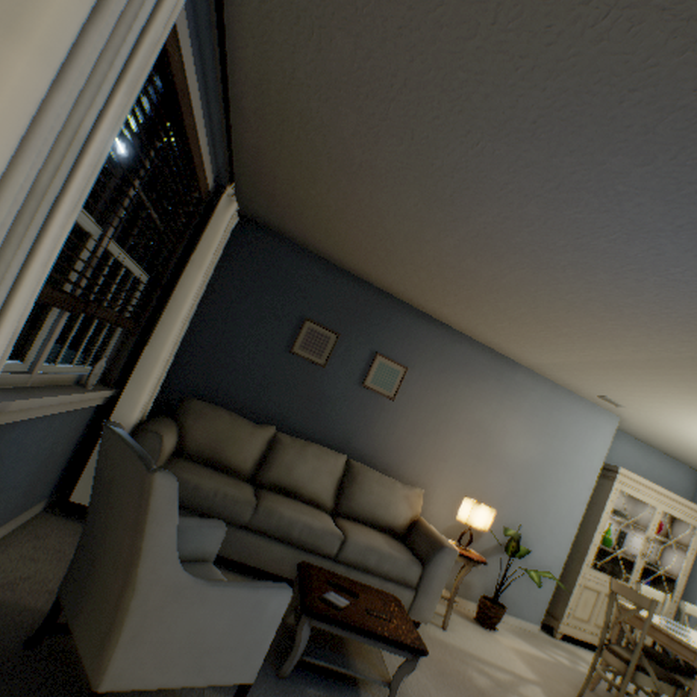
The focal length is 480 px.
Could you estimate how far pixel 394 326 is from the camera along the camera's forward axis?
464cm

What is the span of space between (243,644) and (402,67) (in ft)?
7.18

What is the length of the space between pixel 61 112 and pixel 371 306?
3.63m

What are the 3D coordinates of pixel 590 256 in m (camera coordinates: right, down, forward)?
(1.24, -0.46, 2.41)

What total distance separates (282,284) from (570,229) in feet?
8.95

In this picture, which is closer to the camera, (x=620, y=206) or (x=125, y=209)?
(x=620, y=206)

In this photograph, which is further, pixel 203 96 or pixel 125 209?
pixel 203 96

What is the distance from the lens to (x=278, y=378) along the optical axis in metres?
4.40

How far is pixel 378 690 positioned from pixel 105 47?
2.87 m

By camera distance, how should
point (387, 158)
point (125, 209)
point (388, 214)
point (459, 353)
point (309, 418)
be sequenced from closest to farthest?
1. point (125, 209)
2. point (387, 158)
3. point (388, 214)
4. point (309, 418)
5. point (459, 353)

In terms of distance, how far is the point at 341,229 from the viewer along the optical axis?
3.67 m

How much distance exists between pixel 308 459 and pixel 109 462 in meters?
2.31

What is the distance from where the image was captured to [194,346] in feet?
14.1

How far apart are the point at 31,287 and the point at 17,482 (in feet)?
5.47

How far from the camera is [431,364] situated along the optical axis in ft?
15.4

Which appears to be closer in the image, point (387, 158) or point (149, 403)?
point (387, 158)

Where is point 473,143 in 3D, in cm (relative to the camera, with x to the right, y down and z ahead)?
(53, -85, 205)

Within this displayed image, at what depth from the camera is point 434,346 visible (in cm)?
471

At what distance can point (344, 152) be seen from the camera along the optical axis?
8.59ft

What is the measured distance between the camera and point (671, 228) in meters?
1.92

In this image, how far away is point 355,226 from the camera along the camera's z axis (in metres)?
3.49

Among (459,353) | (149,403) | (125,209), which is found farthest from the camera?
(459,353)

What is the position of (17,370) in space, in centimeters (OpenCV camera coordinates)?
(-132, 10, 210)
